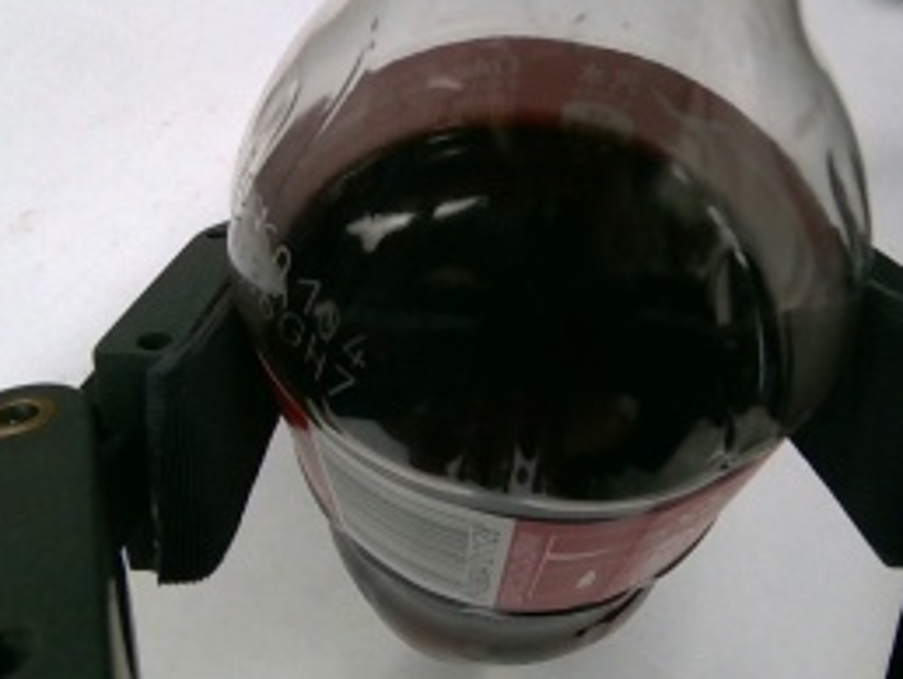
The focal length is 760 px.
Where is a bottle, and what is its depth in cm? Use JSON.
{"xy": [551, 232], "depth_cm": 6.6}
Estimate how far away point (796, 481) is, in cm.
20.6
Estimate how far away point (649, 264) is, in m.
0.067
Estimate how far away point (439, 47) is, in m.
0.066
